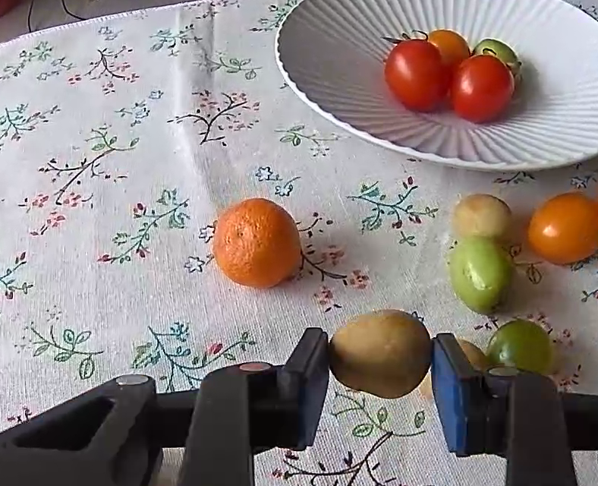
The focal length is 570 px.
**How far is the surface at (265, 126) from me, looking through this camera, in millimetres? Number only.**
310

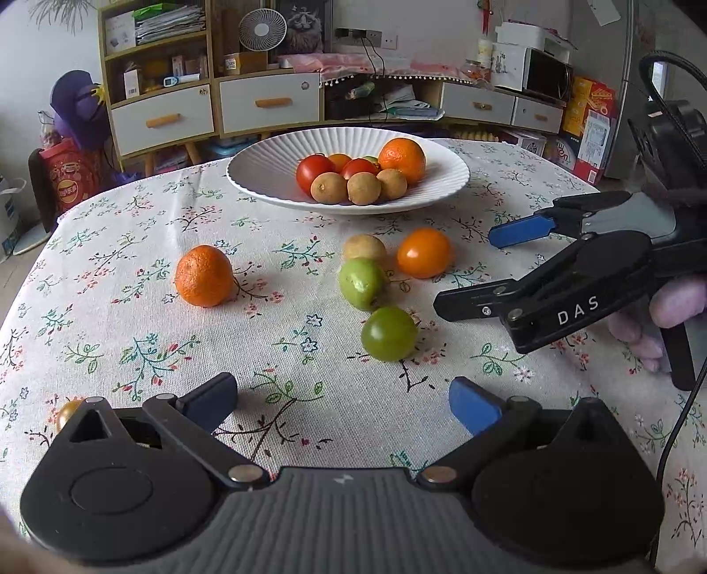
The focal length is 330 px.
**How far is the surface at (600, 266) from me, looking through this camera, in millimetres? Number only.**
111

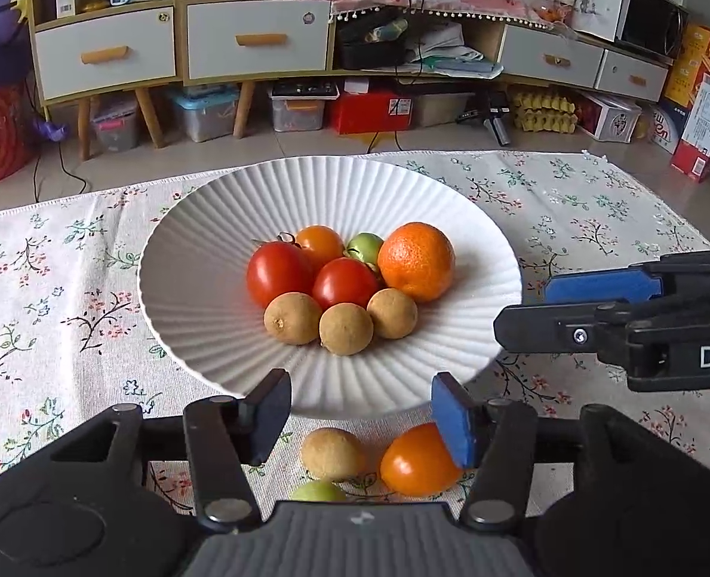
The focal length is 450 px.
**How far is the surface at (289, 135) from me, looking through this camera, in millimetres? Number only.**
1175

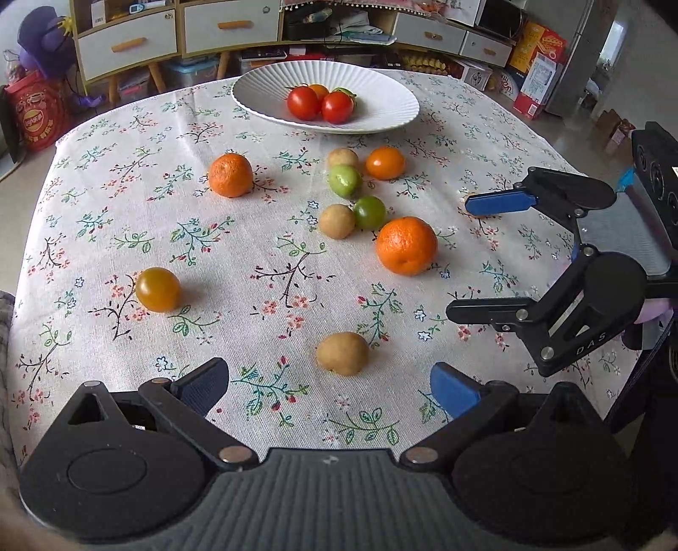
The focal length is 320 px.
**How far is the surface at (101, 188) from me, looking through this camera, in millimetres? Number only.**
236

